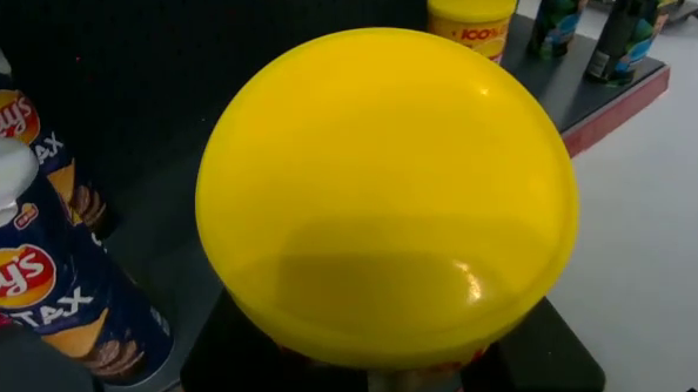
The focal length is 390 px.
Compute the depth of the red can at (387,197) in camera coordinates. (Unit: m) About 0.066 meters
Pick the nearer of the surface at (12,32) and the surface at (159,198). The surface at (12,32)
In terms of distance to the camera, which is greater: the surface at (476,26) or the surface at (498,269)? The surface at (476,26)
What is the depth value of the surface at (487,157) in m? About 0.069 meters
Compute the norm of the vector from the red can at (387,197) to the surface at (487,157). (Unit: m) About 0.020 meters
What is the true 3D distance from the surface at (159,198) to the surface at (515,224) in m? About 0.477 meters
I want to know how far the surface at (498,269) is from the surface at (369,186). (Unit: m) About 0.025 meters
